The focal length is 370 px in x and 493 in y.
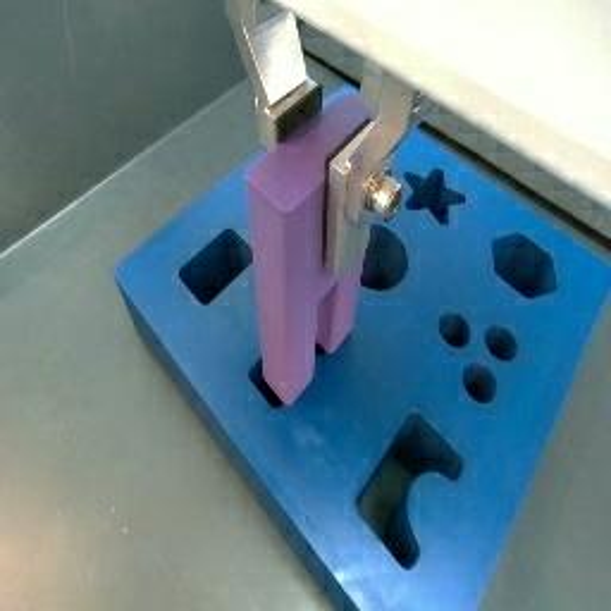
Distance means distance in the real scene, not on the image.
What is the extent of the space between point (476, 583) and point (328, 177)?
5.59 inches

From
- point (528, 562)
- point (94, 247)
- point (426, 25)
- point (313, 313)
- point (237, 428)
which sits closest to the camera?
point (426, 25)

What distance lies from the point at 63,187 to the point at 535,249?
372mm

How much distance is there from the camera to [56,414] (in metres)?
0.237

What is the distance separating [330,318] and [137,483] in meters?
0.138

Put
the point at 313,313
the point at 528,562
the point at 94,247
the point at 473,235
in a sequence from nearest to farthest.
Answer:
the point at 313,313
the point at 528,562
the point at 473,235
the point at 94,247

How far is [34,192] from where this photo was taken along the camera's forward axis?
301mm

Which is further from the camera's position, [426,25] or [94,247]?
[94,247]

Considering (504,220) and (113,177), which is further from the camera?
(113,177)

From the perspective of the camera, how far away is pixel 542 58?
6.1cm

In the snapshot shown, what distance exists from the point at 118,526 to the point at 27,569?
0.046 meters

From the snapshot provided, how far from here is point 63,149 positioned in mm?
306

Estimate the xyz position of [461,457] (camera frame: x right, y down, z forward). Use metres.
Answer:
(0.080, 0.056, 0.182)

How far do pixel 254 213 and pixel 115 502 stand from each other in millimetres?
165

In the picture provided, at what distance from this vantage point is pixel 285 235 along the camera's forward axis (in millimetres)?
123

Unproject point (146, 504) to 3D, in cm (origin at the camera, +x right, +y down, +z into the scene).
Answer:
(-8.8, 8.7, 21.4)

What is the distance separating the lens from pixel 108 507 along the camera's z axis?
212mm

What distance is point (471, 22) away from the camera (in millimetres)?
67

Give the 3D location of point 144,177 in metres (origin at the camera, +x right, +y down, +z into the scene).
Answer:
(-0.142, -0.088, 0.342)

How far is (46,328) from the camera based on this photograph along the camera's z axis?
26.5cm

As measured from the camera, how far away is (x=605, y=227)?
1.039 feet

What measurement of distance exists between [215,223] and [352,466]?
0.145m

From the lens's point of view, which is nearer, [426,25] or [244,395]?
[426,25]
